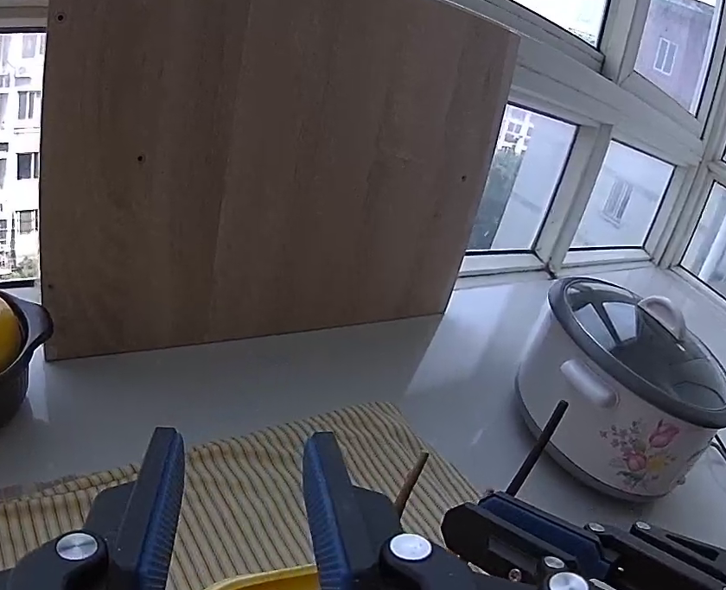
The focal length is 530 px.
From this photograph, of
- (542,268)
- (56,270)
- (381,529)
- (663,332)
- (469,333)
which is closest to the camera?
(381,529)

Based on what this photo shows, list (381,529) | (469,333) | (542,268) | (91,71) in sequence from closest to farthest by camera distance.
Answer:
(381,529) < (91,71) < (469,333) < (542,268)

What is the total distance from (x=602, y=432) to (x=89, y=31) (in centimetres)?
58.9

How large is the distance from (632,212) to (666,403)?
1.116m

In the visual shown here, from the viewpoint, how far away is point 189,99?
1.395 ft

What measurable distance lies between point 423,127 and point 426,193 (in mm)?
86

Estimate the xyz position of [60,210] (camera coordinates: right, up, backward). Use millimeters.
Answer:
(-255, 76, -400)

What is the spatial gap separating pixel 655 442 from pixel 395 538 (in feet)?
1.624

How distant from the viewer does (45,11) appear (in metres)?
0.345

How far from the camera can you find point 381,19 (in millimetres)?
500

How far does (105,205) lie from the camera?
1.393ft

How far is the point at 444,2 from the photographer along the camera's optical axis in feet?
1.762

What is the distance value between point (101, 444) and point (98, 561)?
383mm

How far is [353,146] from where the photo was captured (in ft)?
1.820

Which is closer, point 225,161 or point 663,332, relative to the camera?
point 225,161

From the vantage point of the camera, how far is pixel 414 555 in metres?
0.079

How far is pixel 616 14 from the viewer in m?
0.858

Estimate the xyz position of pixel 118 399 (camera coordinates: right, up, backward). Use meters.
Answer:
(-0.222, -0.097, -0.448)

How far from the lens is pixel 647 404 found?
17.92 inches

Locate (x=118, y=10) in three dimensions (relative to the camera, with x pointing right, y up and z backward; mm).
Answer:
(-182, 233, -351)

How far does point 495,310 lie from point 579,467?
0.373 m

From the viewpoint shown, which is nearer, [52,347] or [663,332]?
[52,347]

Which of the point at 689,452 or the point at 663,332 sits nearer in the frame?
the point at 689,452
